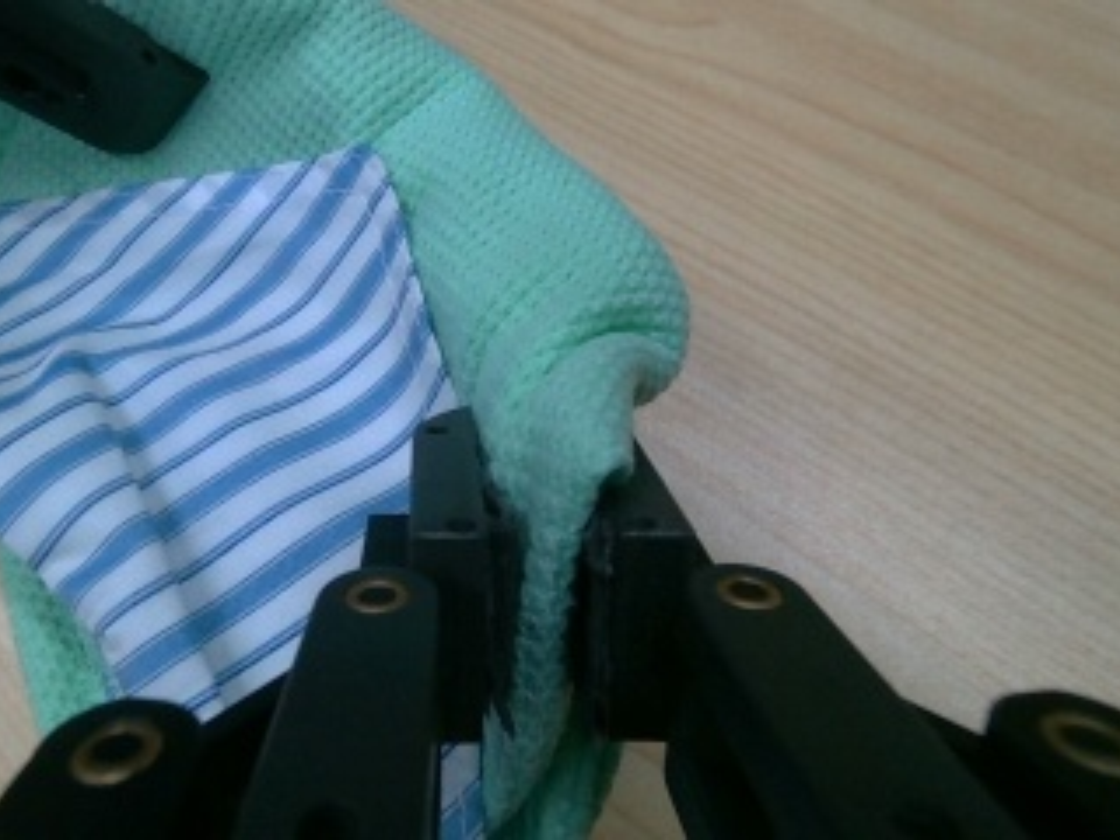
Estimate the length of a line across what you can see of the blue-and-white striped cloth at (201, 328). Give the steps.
Real size ≈ 8.0 cm
Opposite edges: (12, 549), (357, 148)
Size in pixels = √((357 − 12)² + (549 − 148)²) = 529 px
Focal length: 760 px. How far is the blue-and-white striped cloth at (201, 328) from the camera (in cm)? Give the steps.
Distance from the camera = focal length × real size ÷ size in pixels = 760 × 8.0 ÷ 529 = 11.5 cm
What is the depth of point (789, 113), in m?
0.162
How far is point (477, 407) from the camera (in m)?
0.095
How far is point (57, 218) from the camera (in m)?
0.141
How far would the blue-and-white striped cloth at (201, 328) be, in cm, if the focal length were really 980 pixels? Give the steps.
Distance from the camera = focal length × real size ÷ size in pixels = 980 × 8.0 ÷ 529 = 14.8 cm
